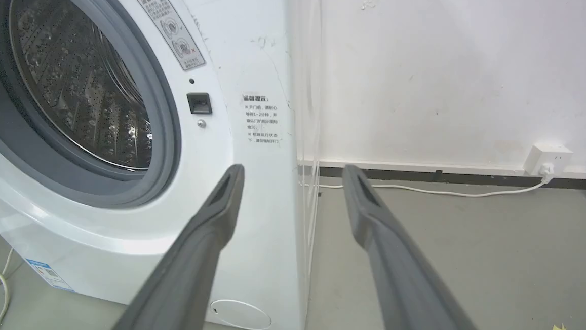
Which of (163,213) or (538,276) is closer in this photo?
(163,213)

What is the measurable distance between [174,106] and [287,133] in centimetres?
12.4

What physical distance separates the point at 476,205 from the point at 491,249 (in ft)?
0.469

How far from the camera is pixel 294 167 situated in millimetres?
261

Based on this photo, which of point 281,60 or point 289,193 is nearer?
point 281,60

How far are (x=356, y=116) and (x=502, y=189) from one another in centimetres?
46.8

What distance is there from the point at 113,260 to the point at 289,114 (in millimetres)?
372

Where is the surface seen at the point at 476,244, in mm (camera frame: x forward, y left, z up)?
(616, -459, -197)

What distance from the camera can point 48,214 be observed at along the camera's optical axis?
37.6cm

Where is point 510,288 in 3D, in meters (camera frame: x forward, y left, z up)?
(0.532, -0.481, -0.272)

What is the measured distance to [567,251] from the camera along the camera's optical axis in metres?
0.606

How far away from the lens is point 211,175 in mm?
292

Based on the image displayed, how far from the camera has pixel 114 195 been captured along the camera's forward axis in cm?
35.0

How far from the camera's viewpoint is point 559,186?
76.5cm

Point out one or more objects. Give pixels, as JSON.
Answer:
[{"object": "steel drum", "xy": [81, 88]}]

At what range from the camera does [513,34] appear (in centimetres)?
58.1

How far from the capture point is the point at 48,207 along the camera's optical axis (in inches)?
14.85

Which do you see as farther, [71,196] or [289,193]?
[71,196]
